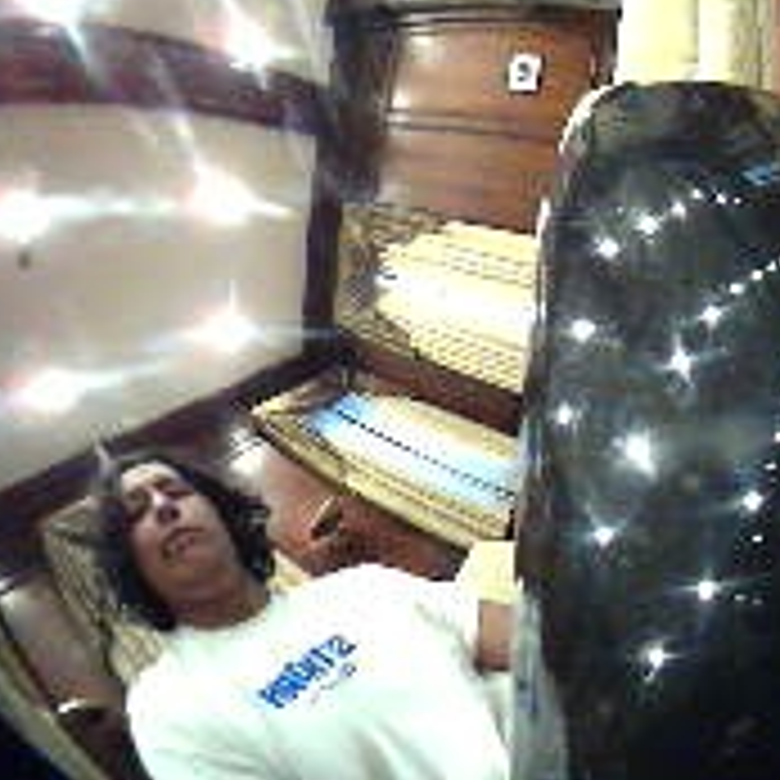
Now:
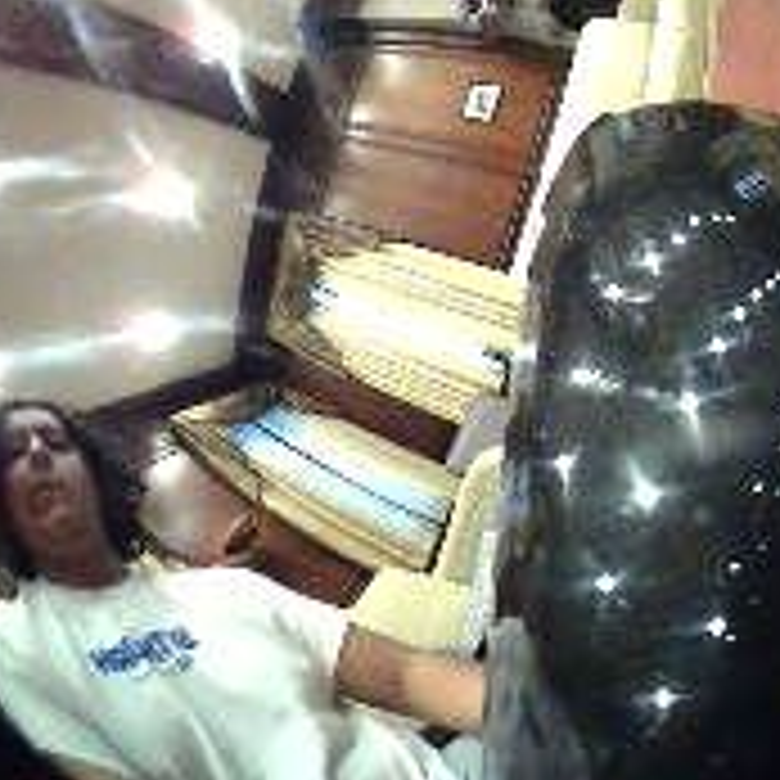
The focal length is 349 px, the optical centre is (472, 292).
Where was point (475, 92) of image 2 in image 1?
[516, 64]
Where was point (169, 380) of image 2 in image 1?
[241, 378]
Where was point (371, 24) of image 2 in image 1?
[399, 8]
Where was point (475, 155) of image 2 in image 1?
[524, 128]
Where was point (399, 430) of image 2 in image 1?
[469, 405]
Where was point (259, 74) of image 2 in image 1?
[293, 72]
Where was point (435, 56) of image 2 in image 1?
[469, 31]
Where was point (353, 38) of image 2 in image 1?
[383, 24]
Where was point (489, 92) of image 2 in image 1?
[530, 63]
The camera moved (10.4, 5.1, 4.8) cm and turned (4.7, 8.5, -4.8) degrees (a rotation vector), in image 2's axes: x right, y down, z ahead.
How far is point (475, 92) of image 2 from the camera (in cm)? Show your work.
Match in image 1: (516, 64)
Lens distortion: too large to triangulate
Estimated depth ≈ 340.2 cm
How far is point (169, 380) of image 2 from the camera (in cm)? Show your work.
Match in image 1: (241, 378)
Lens distortion: too large to triangulate
Estimated depth ≈ 334.9 cm
